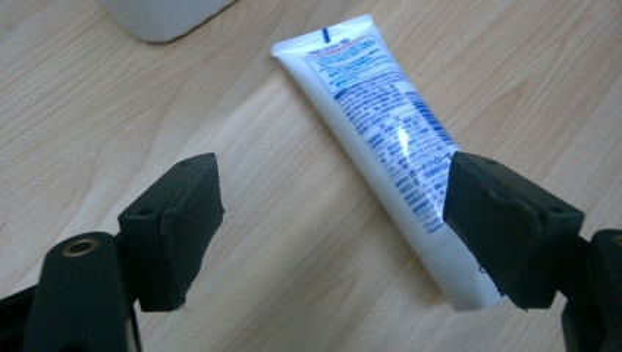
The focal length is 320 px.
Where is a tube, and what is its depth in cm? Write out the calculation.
Location: (385, 138)
Opposite edges: (370, 185), (447, 130)
Span in pixels = sqrt((447 - 370)^2 + (185 - 130)^2) = 95 px
Physical span: about 4.1 cm
Distance = focal length * physical span / span in pixels = 320 * 4.1 / 95 = 13.8 cm
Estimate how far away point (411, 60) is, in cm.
18.3
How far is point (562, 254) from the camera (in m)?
0.066
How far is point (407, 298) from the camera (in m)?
0.142
